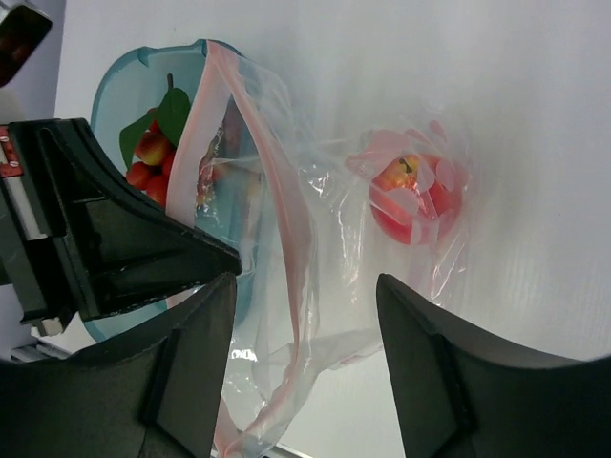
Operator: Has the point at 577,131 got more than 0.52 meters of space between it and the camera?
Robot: No
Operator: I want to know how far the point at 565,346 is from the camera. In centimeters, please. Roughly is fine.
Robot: Approx. 33 centimeters
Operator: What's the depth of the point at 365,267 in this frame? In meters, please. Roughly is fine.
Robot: Approx. 0.40 meters
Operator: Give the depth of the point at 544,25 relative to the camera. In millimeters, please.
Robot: Approx. 338 millimeters
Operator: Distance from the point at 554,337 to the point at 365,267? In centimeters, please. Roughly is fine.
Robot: Approx. 18 centimeters
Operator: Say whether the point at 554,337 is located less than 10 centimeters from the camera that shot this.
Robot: No
